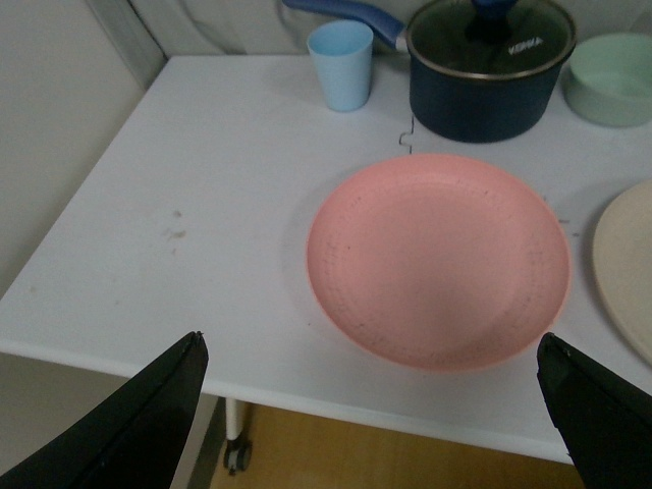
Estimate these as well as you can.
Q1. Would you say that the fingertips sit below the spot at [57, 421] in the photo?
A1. no

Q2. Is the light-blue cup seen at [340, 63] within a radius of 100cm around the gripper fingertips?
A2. yes

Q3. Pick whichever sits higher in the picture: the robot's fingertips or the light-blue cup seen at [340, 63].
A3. the light-blue cup seen at [340, 63]

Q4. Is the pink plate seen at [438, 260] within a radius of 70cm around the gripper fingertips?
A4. yes

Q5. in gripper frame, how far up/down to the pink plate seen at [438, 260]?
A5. down: 13.2cm

